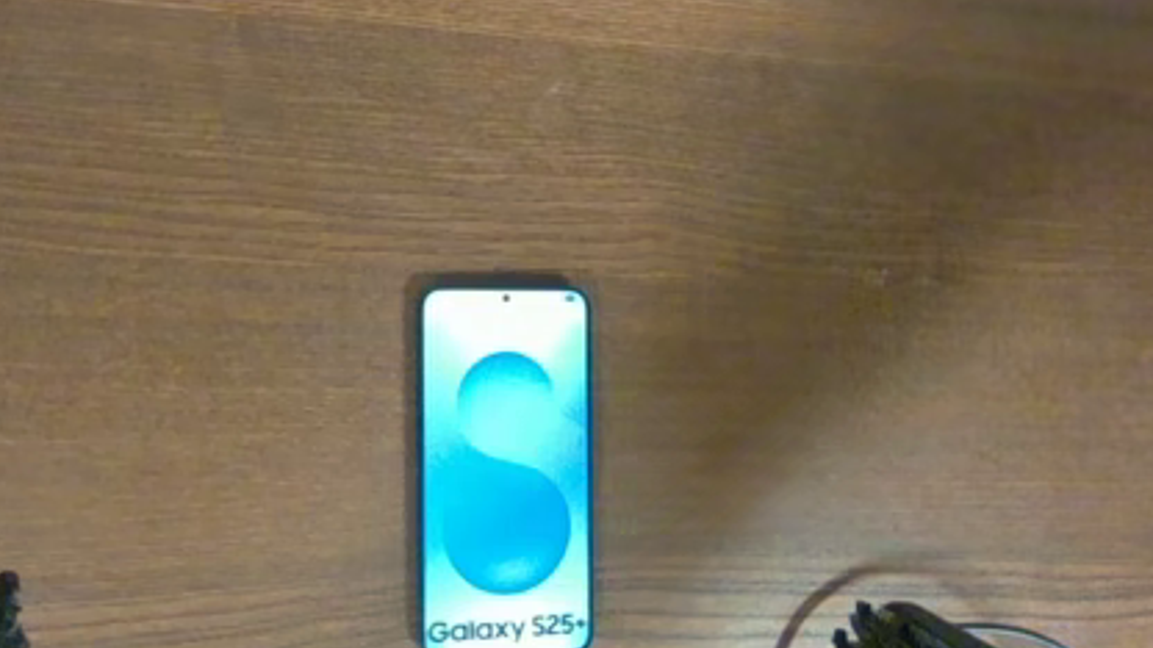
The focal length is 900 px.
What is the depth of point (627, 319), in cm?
41.1
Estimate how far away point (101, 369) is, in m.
0.36
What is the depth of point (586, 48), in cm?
41.3
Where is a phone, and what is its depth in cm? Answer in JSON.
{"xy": [508, 447], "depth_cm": 38.6}
